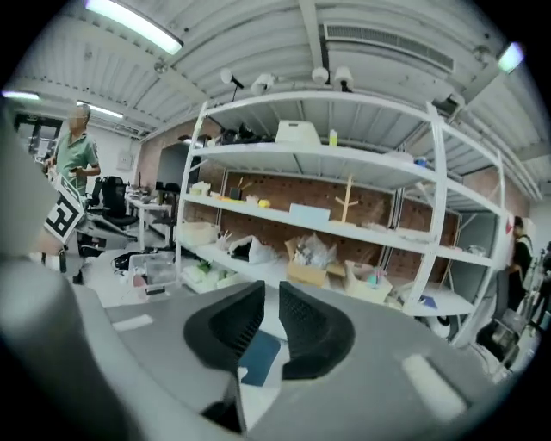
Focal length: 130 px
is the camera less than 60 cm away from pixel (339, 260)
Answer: Nope.
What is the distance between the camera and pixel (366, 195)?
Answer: Around 112.2 cm.
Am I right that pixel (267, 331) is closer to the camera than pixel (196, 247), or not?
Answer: Yep.
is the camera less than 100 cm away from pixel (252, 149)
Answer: Yep.
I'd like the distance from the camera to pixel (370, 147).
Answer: Around 102.7 cm.
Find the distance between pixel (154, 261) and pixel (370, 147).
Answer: Around 231.8 cm.
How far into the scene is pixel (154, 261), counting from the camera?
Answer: Around 89.4 cm.
